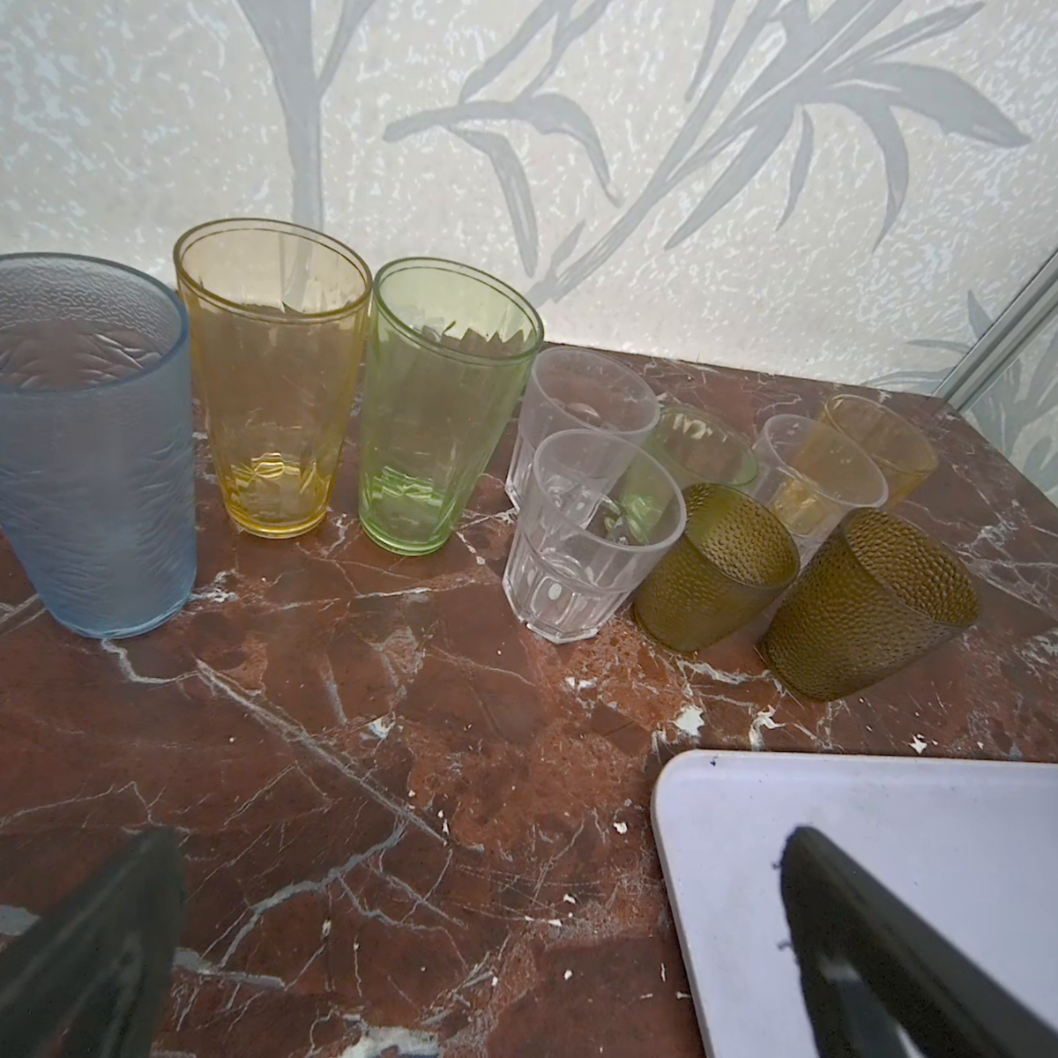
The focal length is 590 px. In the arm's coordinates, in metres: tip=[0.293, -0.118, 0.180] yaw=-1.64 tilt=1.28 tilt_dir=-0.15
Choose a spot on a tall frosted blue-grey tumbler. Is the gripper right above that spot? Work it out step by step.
Tall frosted blue-grey tumbler: pixel (65, 477)
Spot straight below the gripper: (354, 1046)
Gap right in the picture ≈ -0.129 m
Gap up in the picture ≈ 0.126 m
Picture right, in the arm's axes = (cos(yaw), sin(yaw)) = (cos(-1.64), sin(-1.64)) = (-0.069, -0.998)
Picture up, in the arm's axes = (-sin(yaw), cos(yaw)) = (0.998, -0.069)
Move = gap right × picture right + gap up × picture up = -0.129 × (-0.069, -0.998) + 0.126 × (0.998, -0.069) = (0.135, 0.120) m
Target = tip + move = (0.293, -0.118) + (0.135, 0.120) = (0.428, 0.002) m
Distance to move = √(0.135² + 0.120²) = 0.181 m
Lined up (within 0.02 m)? 0.181 ≥ 0.02, so no
